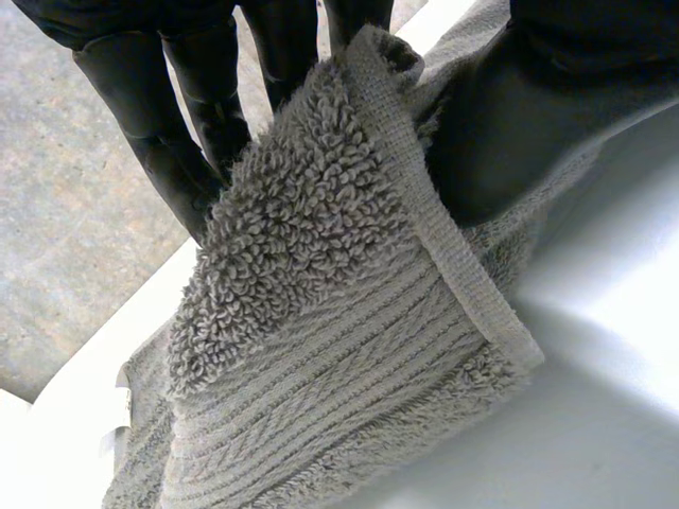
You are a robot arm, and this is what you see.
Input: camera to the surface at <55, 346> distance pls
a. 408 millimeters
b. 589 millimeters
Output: b. 589 millimeters
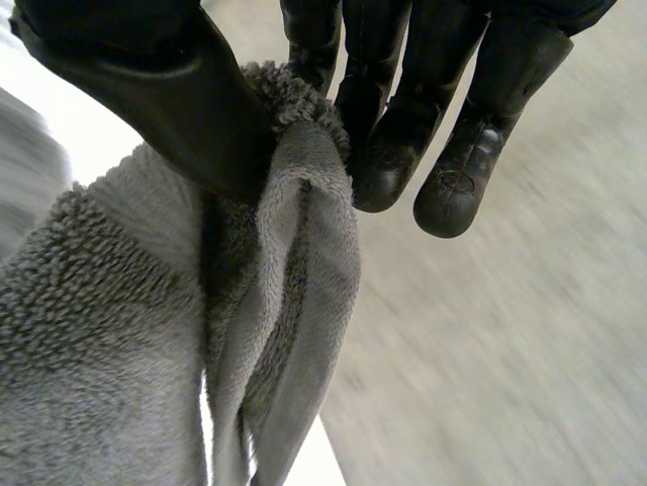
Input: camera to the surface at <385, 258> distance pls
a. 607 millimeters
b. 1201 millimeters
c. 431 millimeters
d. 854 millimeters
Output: a. 607 millimeters
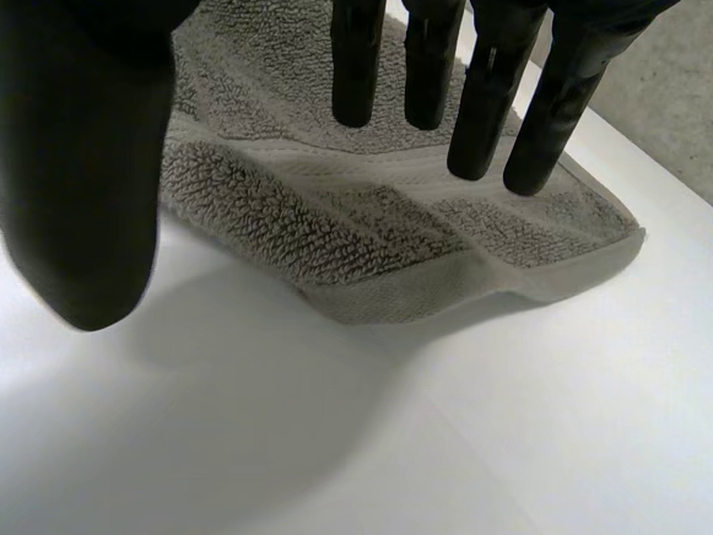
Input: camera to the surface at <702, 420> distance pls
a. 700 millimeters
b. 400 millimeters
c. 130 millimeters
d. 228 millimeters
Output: d. 228 millimeters
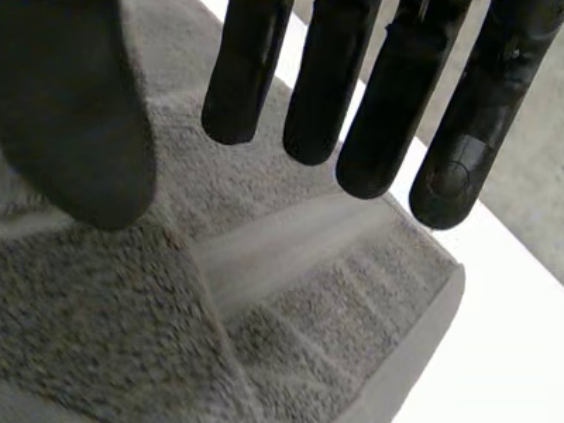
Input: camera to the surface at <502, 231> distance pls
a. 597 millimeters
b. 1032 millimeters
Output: a. 597 millimeters
